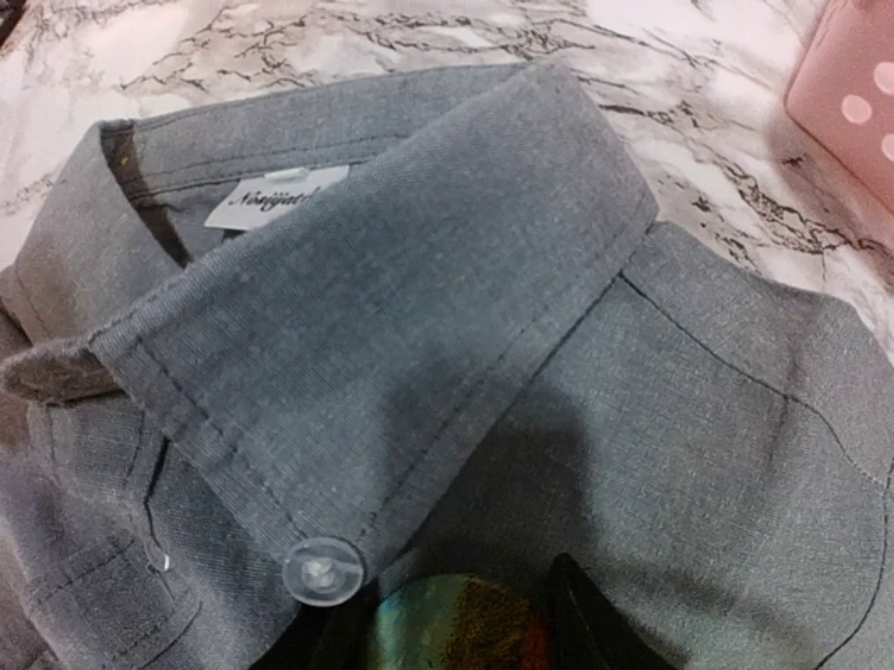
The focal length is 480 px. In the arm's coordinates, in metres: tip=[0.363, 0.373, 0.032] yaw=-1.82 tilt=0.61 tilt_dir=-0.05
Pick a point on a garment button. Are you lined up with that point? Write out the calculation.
Garment button: at (324, 568)
Spot straight below the gripper: (454, 578)
Offset right in the image ≈ -0.014 m
Offset up in the image ≈ 0.013 m
Image right, in the arm's axes = (cos(yaw), sin(yaw)) = (cos(-1.82), sin(-1.82)) = (-0.247, -0.969)
Image up, in the arm's axes = (-sin(yaw), cos(yaw)) = (0.969, -0.247)
Move = offset right × image right + offset up × image up = -0.014 × (-0.247, -0.969) + 0.013 × (0.969, -0.247) = (0.016, 0.010) m
Goal = tip + move = (0.363, 0.373) + (0.016, 0.010) = (0.379, 0.383) m
Distance to move = √(0.016² + 0.010²) = 0.019 m
Lined up (within 0.02 m)? 0.019 < 0.02, so yes
